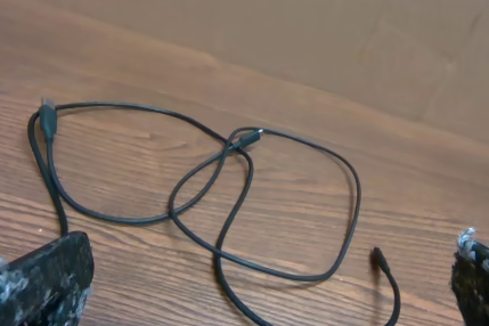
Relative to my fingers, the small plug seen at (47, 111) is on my left.
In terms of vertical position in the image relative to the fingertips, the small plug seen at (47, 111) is further up.
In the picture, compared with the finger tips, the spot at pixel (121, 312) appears lower.
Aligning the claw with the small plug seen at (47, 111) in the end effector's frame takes 0.205 meters left and 0.062 meters down.
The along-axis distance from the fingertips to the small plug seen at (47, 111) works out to 0.228 meters.
